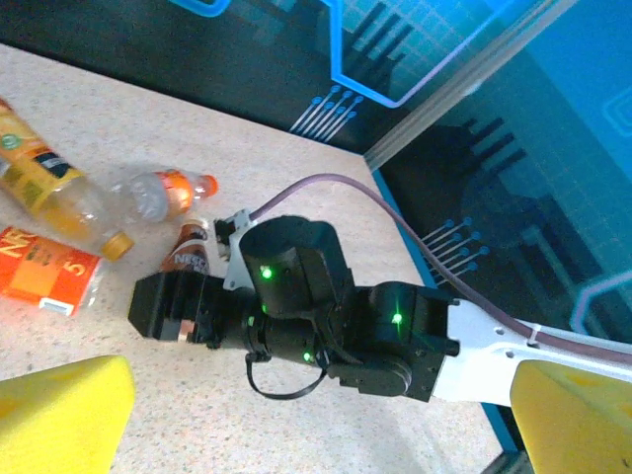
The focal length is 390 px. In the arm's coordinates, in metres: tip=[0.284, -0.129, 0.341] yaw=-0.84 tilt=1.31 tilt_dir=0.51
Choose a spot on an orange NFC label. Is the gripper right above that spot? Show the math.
Orange NFC label: pixel (42, 271)
Spot straight below the gripper: below the image
Gap right in the image ~ -0.079 m
Gap up in the image ~ 0.154 m
Image right, in the arm's axes = (cos(yaw), sin(yaw)) = (cos(-0.84), sin(-0.84)) = (0.667, -0.745)
Image up, in the arm's axes = (-sin(yaw), cos(yaw)) = (0.745, 0.667)
Move = gap right * image right + gap up * image up = -0.079 * (0.667, -0.745) + 0.154 * (0.745, 0.667) = (0.062, 0.162) m
Goal = tip + move = (0.284, -0.129) + (0.062, 0.162) = (0.346, 0.033) m
Length of the move = sqrt(0.062**2 + 0.162**2) = 0.173 m
Lined up (within 0.02 m)? 0.173 >= 0.02, so no
